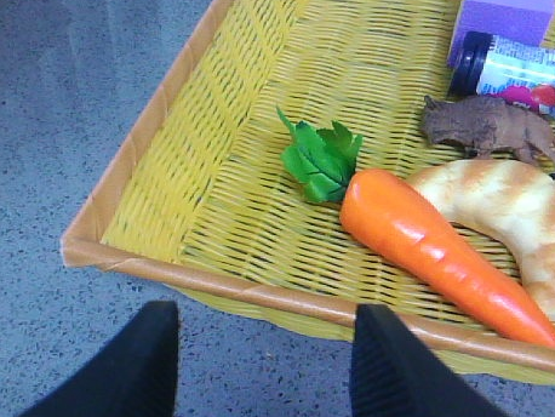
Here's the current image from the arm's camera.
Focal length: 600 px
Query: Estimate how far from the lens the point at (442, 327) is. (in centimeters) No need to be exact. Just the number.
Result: 23
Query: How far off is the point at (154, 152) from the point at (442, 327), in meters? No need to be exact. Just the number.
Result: 0.16
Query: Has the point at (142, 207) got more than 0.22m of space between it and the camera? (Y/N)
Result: Y
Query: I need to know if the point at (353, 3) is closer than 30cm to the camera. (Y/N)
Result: N
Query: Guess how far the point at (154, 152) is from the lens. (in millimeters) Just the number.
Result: 300
